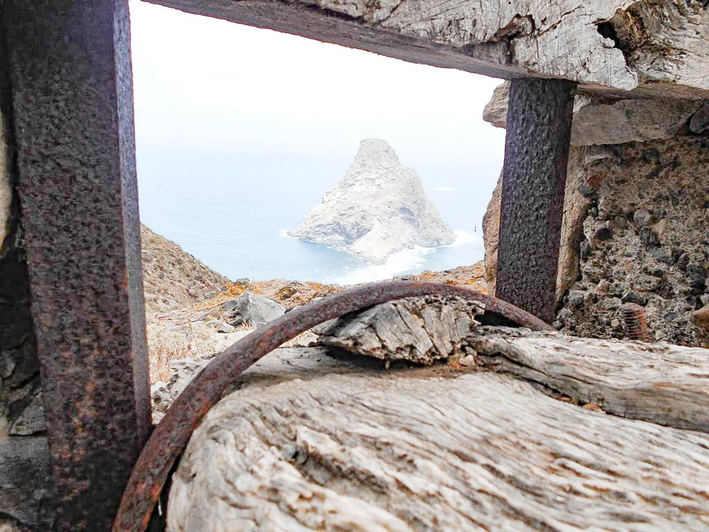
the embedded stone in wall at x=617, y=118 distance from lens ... 972mm
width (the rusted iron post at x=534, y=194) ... 69mm
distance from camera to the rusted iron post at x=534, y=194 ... 872mm
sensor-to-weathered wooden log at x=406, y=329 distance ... 738mm
